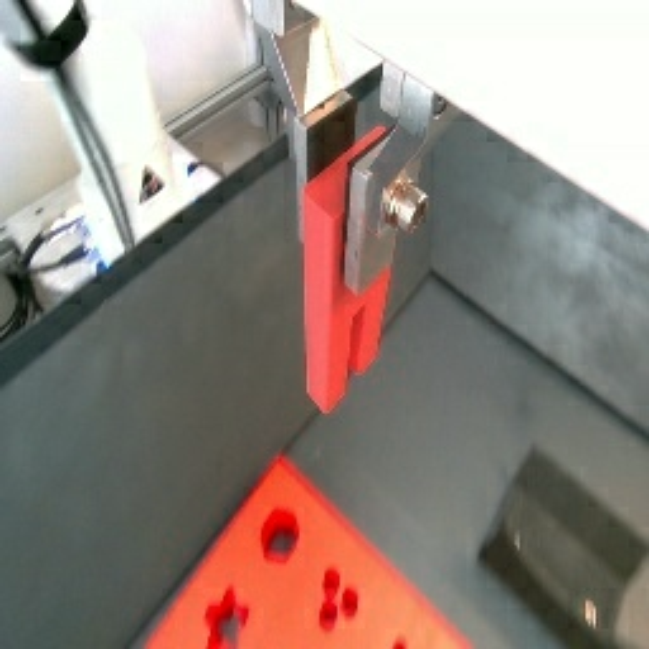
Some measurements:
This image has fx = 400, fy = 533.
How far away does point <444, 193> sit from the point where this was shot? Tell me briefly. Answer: The distance from the camera to point <444, 193> is 58.3 centimetres.
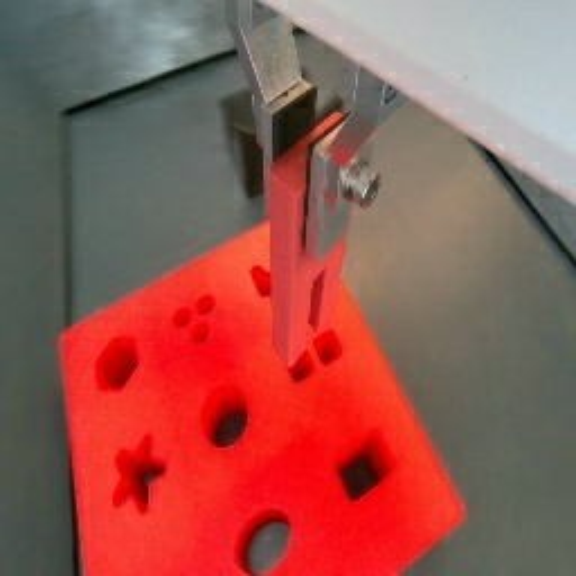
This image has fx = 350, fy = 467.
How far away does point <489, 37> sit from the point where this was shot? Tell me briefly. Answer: The distance from the camera to point <489, 37> is 6.1 centimetres.
